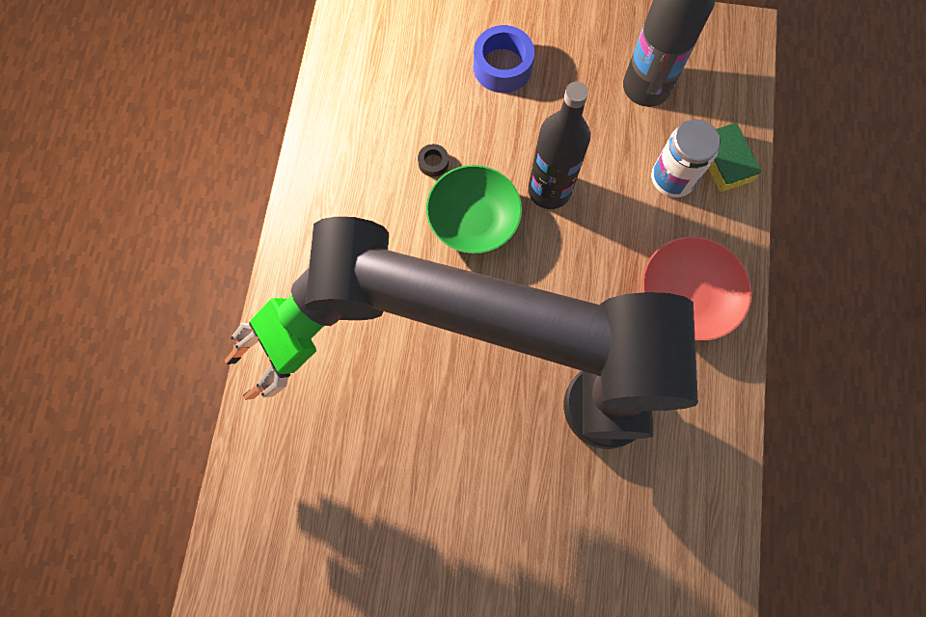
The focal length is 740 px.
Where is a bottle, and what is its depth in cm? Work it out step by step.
Location: (560, 150)
Endpoints: (538, 137), (586, 153)
Size in pixels = sqrt((586 - 538)**2 + (153 - 137)**2) = 51 px
Physical size ~ 7.3 cm
Depth = focal length * physical size / size in pixels = 740 * 7.3 / 51 = 105.9 cm
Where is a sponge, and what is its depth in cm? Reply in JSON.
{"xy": [733, 160], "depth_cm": 125.1}
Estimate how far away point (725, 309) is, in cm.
120.3
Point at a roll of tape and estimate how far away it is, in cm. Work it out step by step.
Location: (508, 42)
Endpoints: (503, 25), (503, 93)
Size in pixels = 93 - 25 = 68 px
Physical size ~ 11.8 cm
Depth = focal length * physical size / size in pixels = 740 * 11.8 / 68 = 128.4 cm
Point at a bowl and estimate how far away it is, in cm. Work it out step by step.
Location: (474, 208)
Endpoints: (426, 209), (521, 209)
Size in pixels = 521 - 426 = 95 px
Physical size ~ 15.7 cm
Depth = focal length * physical size / size in pixels = 740 * 15.7 / 95 = 122.3 cm
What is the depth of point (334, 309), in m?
0.950
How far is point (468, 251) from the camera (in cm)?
119.6
